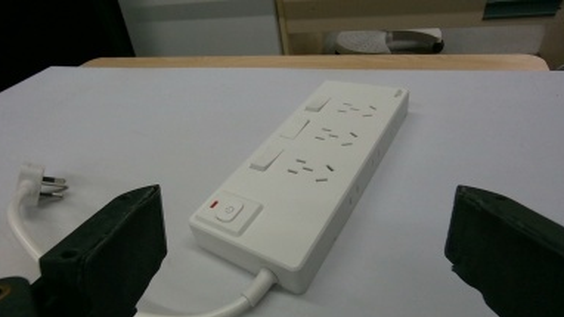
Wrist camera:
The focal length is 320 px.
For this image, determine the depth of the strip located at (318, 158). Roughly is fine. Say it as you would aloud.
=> twenty-four centimetres
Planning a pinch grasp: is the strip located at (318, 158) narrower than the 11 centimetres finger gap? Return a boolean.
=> true
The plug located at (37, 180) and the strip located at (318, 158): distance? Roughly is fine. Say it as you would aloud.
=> twenty-three centimetres
